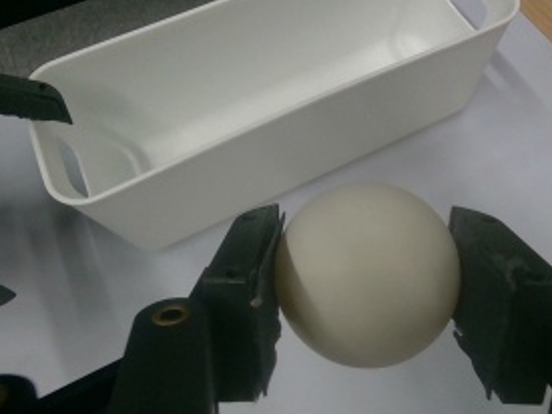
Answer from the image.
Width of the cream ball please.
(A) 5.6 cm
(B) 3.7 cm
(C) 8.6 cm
(B) 3.7 cm

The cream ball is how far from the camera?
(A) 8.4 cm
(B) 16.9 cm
(A) 8.4 cm

